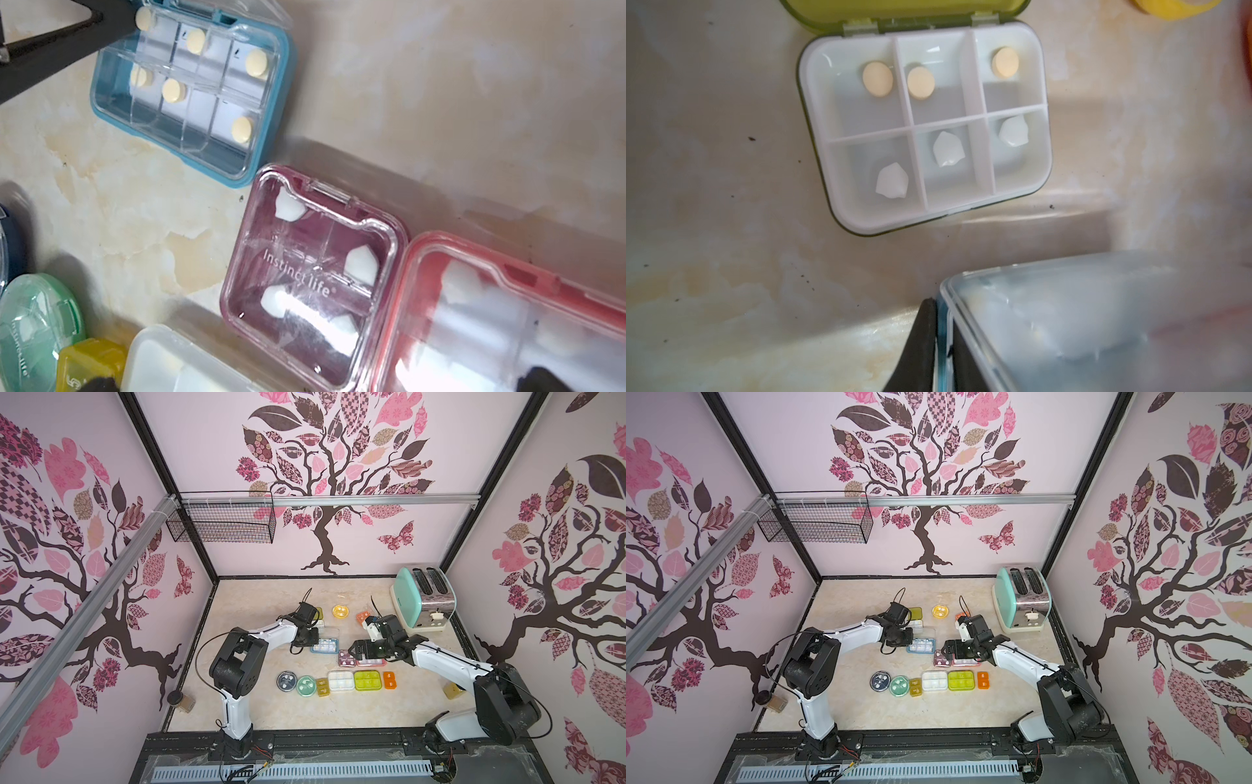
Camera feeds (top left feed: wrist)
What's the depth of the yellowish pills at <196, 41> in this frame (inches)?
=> Roughly 7.7 in.
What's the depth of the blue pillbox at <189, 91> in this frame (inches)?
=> Roughly 7.9 in.
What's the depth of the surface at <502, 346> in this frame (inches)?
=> Roughly 5.6 in.
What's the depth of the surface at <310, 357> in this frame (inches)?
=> Roughly 6.6 in.
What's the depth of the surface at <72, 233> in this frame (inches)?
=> Roughly 10.4 in.
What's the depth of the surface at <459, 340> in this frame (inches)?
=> Roughly 5.6 in.
